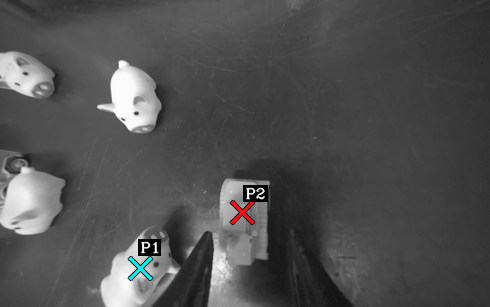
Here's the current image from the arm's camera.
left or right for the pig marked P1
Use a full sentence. Horizontally, the pig marked P1 is offset from the gripper to the left.
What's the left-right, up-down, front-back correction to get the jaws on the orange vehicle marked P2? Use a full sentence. The gripper-frame move from the fingertips to the orange vehicle marked P2 is 0.1 centimetres left, 1.9 centimetres up and 0.1 centimetres forward.
